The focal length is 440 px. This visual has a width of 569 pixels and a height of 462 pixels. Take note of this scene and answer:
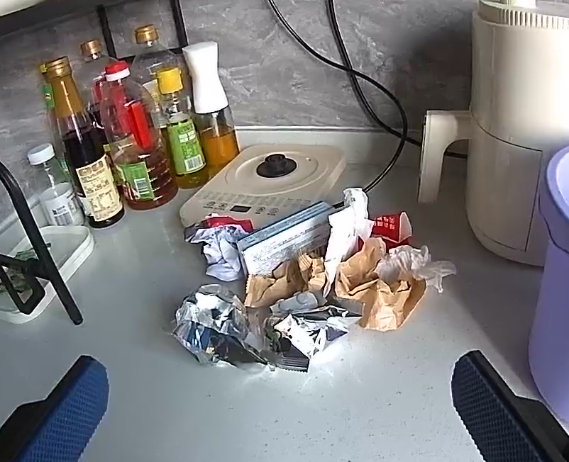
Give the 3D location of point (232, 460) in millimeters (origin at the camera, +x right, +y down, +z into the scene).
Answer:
(-38, 168, 286)

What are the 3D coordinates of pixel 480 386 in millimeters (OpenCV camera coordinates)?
(47, 37, 91)

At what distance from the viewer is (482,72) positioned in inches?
14.38

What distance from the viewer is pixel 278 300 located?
0.39 metres

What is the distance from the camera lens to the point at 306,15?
564 mm

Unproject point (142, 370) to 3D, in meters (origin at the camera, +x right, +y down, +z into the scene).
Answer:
(-0.130, 0.128, 0.370)

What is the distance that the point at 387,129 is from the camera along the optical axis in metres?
0.61

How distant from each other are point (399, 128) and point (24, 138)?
55.9 centimetres

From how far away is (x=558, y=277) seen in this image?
234 mm

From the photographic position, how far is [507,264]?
0.42 m

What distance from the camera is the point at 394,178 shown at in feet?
1.97

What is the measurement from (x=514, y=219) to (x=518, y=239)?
0.02m

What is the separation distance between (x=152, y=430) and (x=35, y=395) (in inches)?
5.46

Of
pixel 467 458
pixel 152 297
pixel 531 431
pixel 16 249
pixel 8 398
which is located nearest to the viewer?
pixel 531 431

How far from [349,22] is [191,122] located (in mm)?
270

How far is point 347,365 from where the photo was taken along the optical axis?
35.0 cm

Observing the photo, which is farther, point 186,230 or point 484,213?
point 186,230

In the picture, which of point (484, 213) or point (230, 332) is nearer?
point (230, 332)

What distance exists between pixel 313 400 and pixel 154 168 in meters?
0.41

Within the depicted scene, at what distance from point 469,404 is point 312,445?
0.23m

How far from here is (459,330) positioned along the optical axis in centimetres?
35.9

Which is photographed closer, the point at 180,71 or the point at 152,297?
the point at 152,297

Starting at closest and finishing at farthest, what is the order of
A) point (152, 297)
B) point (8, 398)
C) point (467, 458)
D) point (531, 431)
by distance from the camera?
1. point (531, 431)
2. point (467, 458)
3. point (8, 398)
4. point (152, 297)
